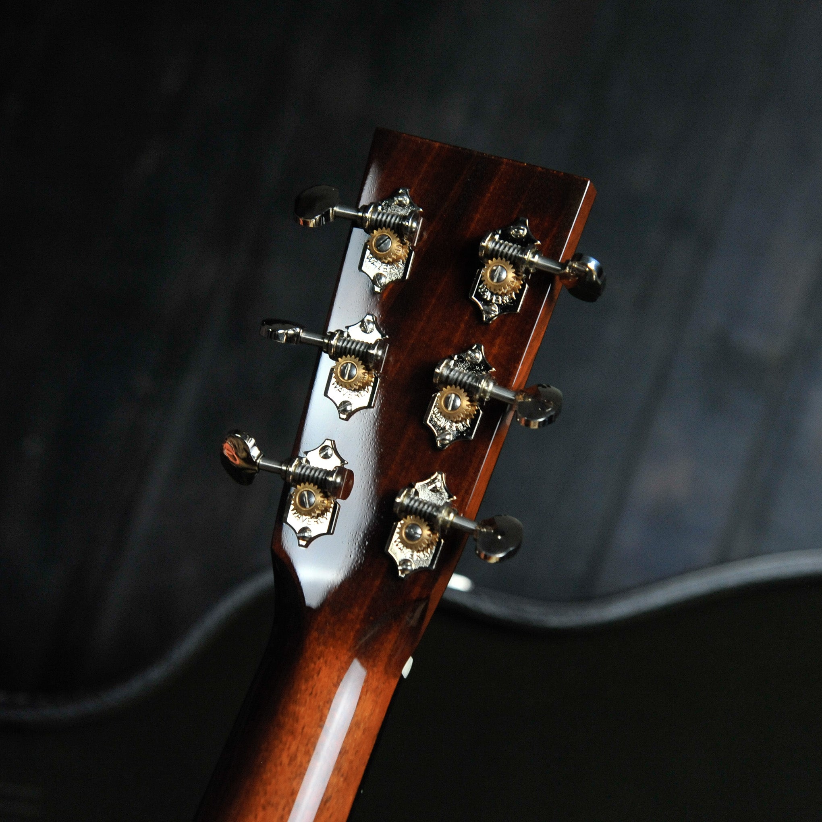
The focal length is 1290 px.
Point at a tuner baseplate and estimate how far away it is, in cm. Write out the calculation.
Location: (433, 547)
Opposite edges: (403, 576), (441, 471)
Apparent span = sqrt((441 - 403)^2 + (576 - 471)^2) = 112 px
Real span: about 3.6 cm
Depth = focal length * real span / apparent span = 1290 * 3.6 / 112 = 41.5 cm
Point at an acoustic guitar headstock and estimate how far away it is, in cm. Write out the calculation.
Location: (419, 372)
Opposite edges: (341, 610), (489, 158)
Apparent span = sqrt((489 - 341)^2 + (610 - 158)^2) = 476 px
Real span: about 15.6 cm
Depth = focal length * real span / apparent span = 1290 * 15.6 / 476 = 42.3 cm
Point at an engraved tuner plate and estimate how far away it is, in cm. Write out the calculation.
Location: (466, 426)
Opposite edges: (441, 447), (479, 344)
Apparent span = sqrt((479 - 441)^2 + (447 - 344)^2) = 110 px
Real span: about 3.5 cm
Depth = focal length * real span / apparent span = 1290 * 3.5 / 110 = 41.0 cm
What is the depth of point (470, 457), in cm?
41.6
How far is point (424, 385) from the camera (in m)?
0.423
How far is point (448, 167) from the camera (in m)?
0.434
